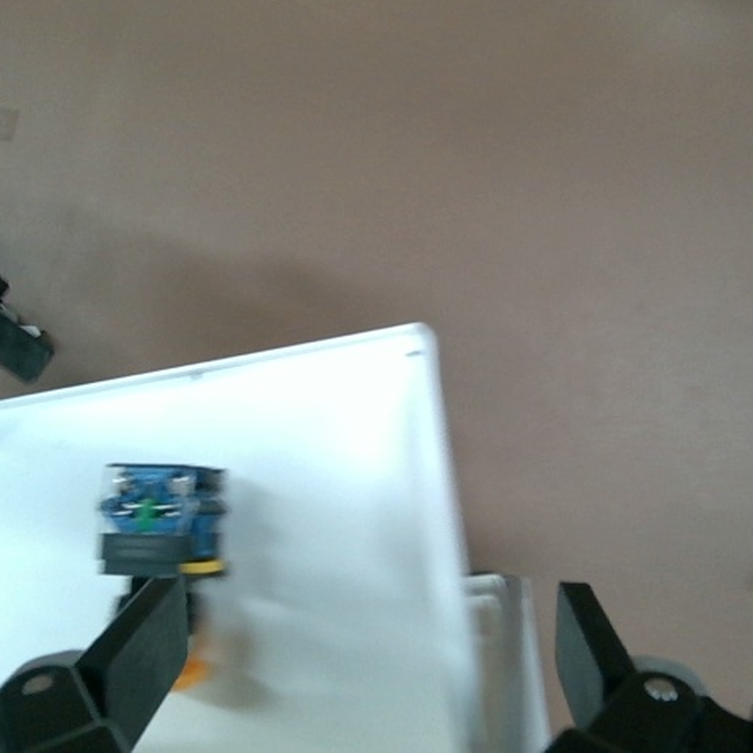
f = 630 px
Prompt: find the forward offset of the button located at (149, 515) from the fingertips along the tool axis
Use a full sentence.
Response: Along the gripper's pointing direction, the button located at (149, 515) lies ahead of the fingertips by 0.067 m.

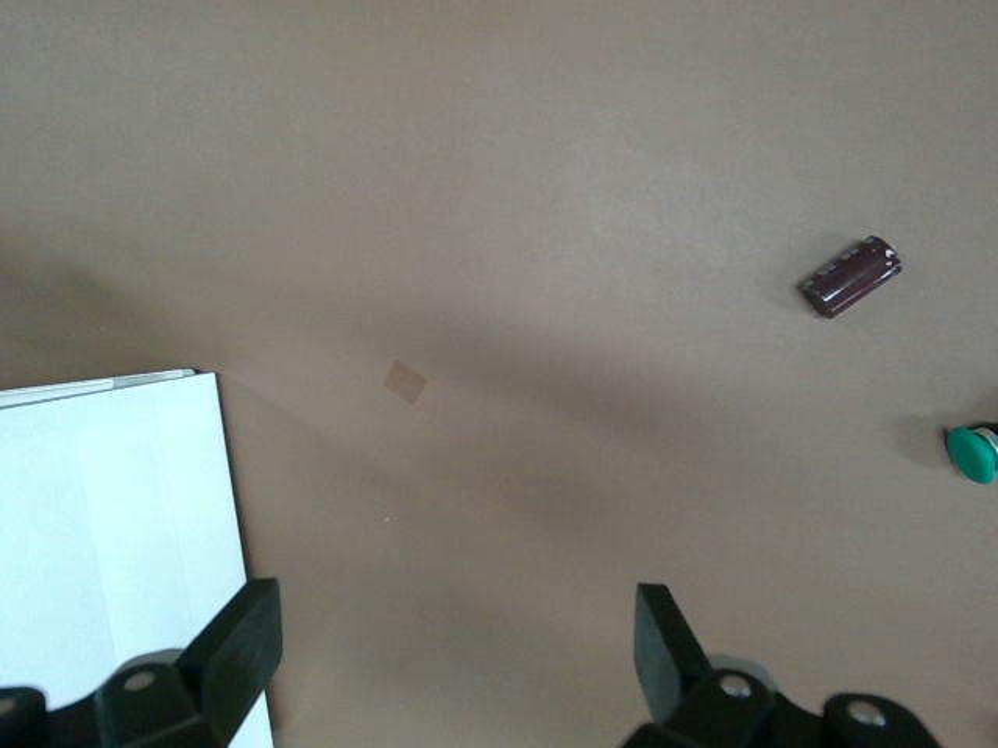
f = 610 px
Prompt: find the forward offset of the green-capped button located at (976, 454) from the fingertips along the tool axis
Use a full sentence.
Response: Along the gripper's pointing direction, the green-capped button located at (976, 454) lies ahead of the fingertips by 0.215 m.

